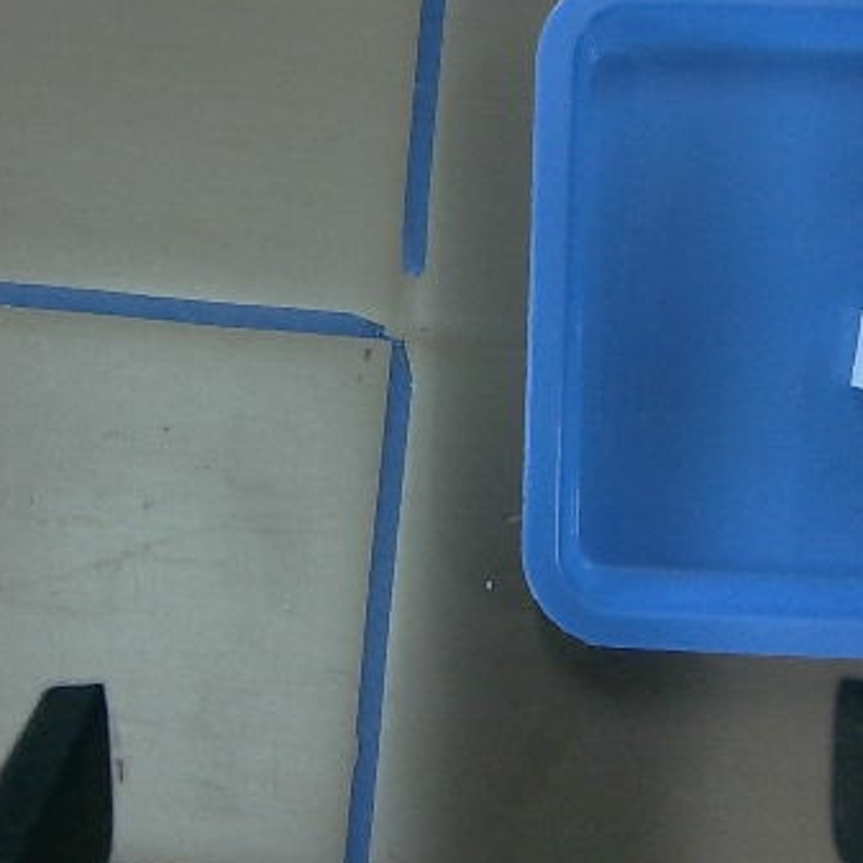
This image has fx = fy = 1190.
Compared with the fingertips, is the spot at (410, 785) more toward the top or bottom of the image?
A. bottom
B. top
A. bottom
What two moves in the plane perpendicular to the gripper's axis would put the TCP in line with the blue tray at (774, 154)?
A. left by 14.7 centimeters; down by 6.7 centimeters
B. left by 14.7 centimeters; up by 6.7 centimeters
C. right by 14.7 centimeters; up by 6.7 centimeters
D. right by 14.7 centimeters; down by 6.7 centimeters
C. right by 14.7 centimeters; up by 6.7 centimeters
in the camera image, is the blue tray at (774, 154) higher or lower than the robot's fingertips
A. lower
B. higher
B. higher
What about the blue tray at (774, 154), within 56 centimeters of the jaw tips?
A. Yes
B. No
A. Yes
